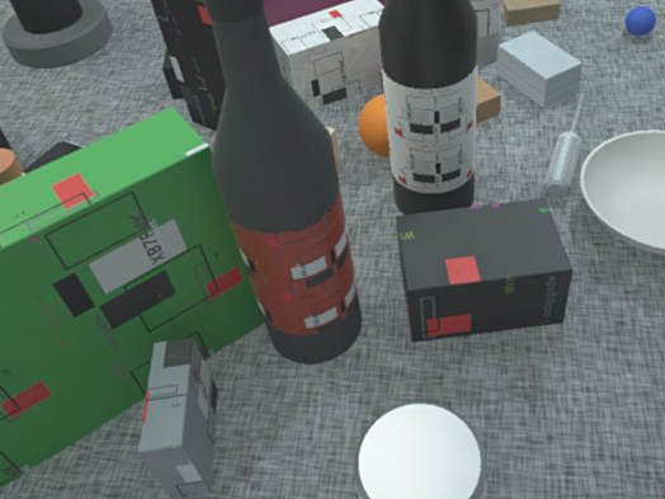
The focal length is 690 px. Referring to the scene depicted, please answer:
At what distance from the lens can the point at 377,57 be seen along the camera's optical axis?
0.745 meters

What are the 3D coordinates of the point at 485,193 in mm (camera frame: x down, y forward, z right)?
(-53, 639, 144)

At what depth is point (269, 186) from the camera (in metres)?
0.403

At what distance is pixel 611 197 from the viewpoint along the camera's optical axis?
1.987ft

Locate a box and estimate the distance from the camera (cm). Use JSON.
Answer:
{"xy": [179, 419], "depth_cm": 44.7}

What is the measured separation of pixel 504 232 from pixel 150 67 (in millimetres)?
536

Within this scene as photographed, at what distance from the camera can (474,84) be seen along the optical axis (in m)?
0.530

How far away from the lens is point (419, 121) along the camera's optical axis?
535mm

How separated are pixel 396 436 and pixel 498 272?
0.443 feet

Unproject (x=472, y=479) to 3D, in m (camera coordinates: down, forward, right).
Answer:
(0.141, 0.431, 0.087)

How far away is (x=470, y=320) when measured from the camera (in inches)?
20.65

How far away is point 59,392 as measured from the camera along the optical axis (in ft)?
1.603

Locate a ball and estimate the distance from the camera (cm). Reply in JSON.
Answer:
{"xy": [640, 20], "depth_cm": 75.2}

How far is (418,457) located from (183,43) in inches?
17.83

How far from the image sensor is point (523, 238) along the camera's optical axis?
1.675ft
